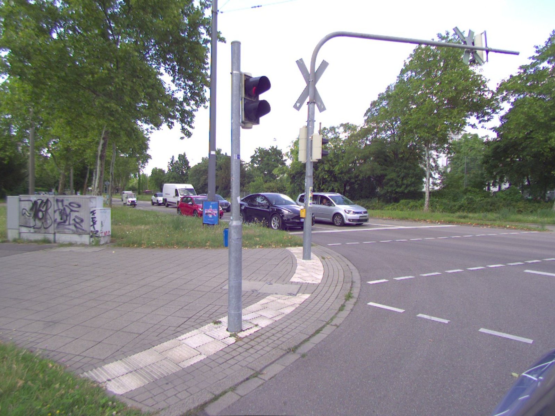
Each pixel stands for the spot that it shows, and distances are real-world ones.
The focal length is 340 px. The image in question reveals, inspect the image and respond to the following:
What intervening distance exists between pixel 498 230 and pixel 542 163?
2136 centimetres

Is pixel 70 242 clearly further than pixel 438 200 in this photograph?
No

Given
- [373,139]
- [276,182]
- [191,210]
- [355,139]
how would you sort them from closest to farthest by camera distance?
[191,210]
[355,139]
[373,139]
[276,182]

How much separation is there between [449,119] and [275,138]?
21.4 m

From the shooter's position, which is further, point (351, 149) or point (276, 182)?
point (276, 182)

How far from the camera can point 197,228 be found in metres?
13.0

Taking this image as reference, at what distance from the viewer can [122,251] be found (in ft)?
29.0

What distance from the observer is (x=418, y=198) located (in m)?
37.8

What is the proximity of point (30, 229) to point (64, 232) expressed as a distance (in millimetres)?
1158

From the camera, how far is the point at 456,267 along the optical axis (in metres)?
7.59

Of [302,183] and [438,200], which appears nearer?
[438,200]

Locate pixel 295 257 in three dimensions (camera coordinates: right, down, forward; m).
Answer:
(0.44, 1.15, 8.48)

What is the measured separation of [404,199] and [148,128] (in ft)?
82.7

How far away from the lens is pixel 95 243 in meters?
9.95

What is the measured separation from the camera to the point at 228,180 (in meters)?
70.1

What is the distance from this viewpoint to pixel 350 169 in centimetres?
3989

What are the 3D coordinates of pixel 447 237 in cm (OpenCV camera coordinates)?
(619, 102, 1295)

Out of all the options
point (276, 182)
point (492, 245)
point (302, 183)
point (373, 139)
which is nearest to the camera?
point (492, 245)

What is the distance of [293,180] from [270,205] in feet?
91.7

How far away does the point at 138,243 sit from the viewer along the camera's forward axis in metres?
9.83

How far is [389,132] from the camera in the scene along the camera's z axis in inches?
1580

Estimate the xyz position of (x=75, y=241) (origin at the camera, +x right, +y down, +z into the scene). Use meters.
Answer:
(-6.06, 0.97, 10.00)

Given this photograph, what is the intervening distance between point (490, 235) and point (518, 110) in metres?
18.6
